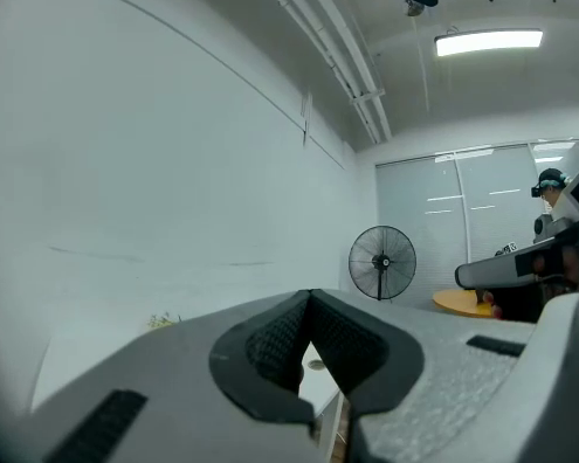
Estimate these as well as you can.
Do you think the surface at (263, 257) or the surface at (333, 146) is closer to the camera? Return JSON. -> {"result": "surface at (263, 257)"}
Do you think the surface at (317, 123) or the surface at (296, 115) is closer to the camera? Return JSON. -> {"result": "surface at (296, 115)"}
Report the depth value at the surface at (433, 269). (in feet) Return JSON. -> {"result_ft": 5.8}
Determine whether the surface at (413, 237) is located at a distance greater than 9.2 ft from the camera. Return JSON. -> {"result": false}
